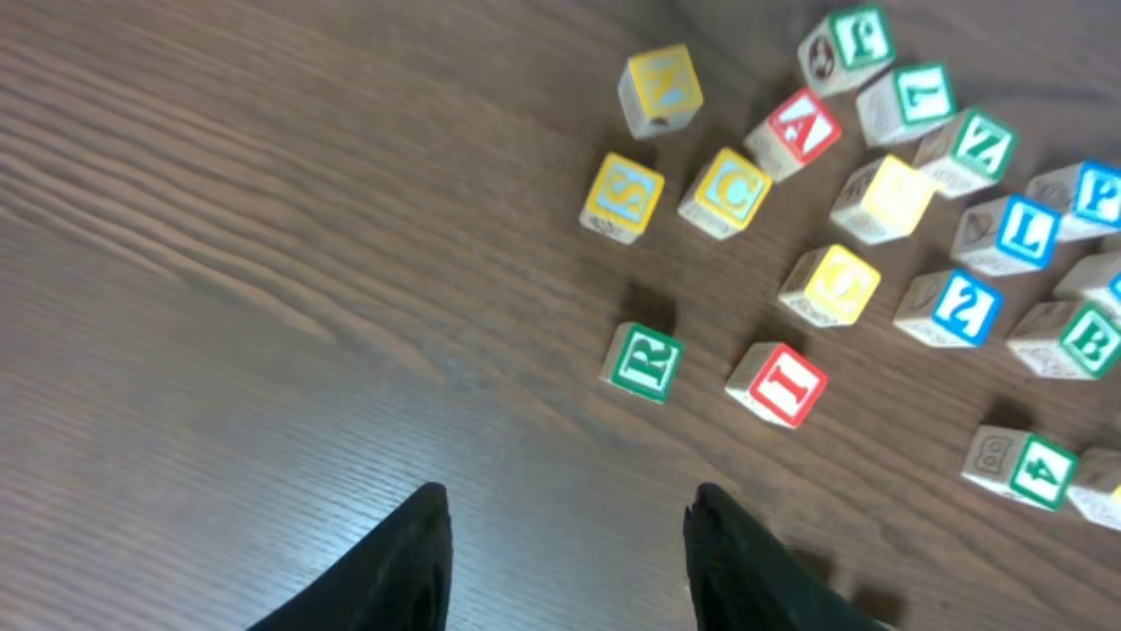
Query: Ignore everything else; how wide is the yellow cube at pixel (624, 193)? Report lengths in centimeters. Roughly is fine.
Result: 3 cm
